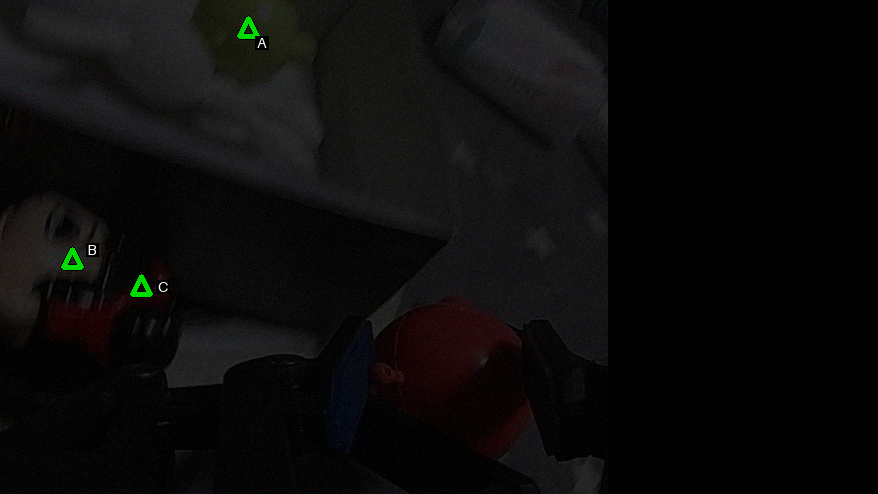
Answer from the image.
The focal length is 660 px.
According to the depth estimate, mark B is 0.153 m from the camera.
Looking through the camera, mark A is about 0.268 m away.
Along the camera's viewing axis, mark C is 0.159 m out.
